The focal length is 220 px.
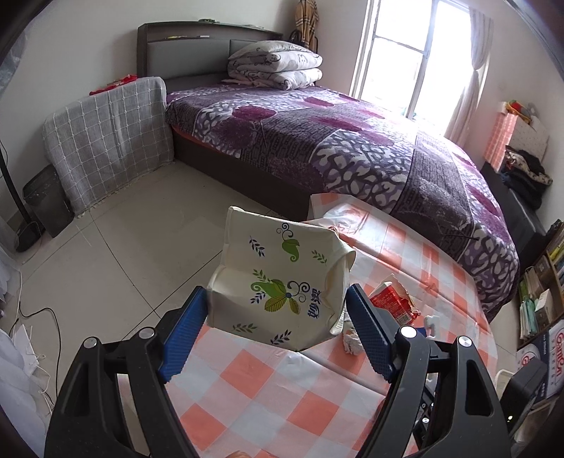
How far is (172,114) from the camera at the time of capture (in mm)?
889

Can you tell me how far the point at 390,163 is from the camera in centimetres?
57.5

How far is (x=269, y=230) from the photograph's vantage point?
126mm

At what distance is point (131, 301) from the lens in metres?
0.542

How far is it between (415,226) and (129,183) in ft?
4.173

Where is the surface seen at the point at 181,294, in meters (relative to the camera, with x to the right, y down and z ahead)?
(-0.293, 0.186, 0.594)

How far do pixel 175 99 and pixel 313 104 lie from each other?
0.774 meters

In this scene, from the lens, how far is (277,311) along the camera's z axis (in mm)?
115

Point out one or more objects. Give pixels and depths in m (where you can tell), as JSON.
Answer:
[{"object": "purple bed", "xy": [335, 141], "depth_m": 0.637}, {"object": "cream paper bag", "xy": [282, 285], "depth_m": 0.122}, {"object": "dark bin", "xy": [44, 201]}]

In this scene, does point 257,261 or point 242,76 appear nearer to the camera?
point 257,261

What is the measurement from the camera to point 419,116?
1.842 metres

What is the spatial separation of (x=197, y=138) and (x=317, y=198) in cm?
62.2

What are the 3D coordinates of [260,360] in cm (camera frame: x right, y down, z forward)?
(-2.4, 18.1, 27.2)

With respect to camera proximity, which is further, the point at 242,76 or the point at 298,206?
the point at 242,76

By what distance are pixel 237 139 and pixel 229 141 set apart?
0.142ft

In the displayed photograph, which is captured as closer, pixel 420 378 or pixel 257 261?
pixel 420 378

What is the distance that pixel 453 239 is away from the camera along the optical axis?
470 millimetres

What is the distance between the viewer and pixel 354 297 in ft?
0.337
